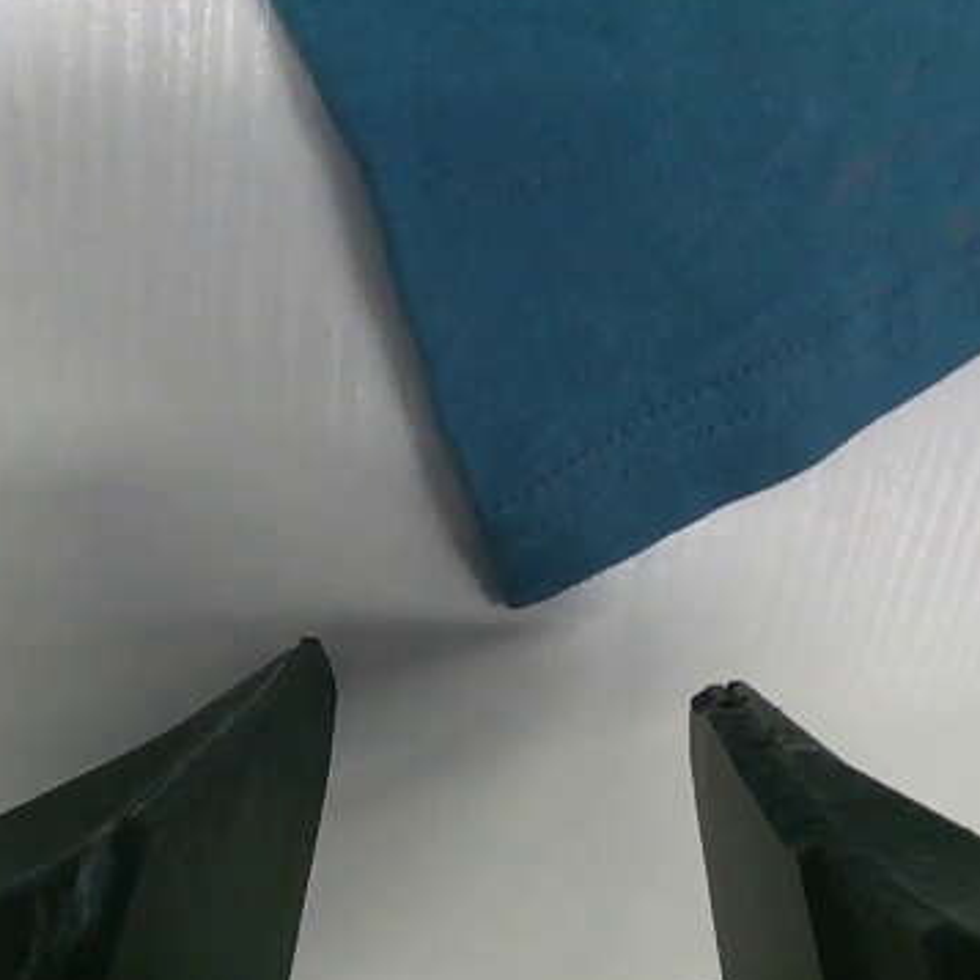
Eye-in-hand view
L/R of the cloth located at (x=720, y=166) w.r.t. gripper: Right.
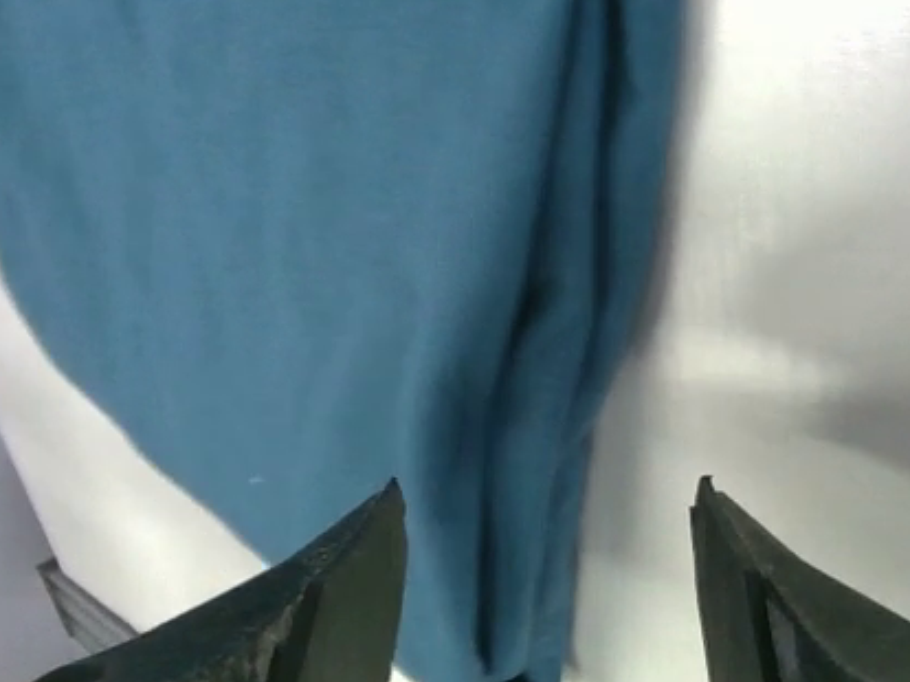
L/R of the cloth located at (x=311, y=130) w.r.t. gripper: Left.
